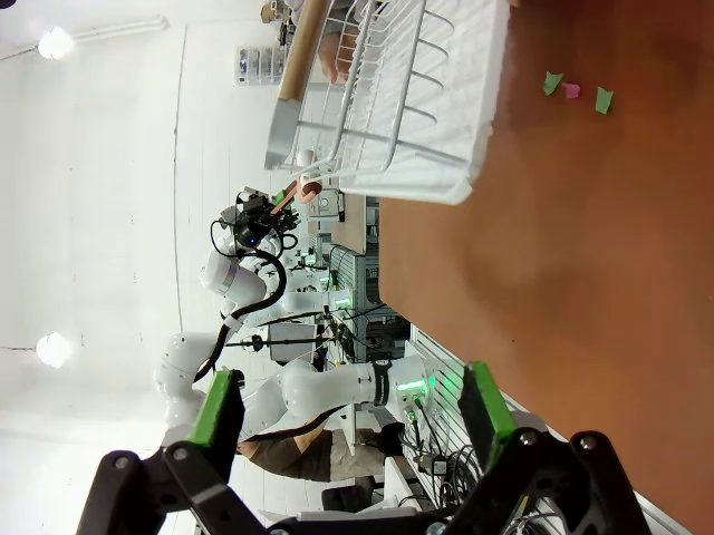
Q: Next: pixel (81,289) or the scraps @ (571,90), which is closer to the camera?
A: scraps @ (571,90)
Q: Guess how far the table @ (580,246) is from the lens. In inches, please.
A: 16.2
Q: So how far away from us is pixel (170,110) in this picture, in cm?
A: 343.1
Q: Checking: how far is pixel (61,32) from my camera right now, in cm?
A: 291.7
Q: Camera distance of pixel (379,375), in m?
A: 1.052
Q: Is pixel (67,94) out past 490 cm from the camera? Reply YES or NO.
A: NO
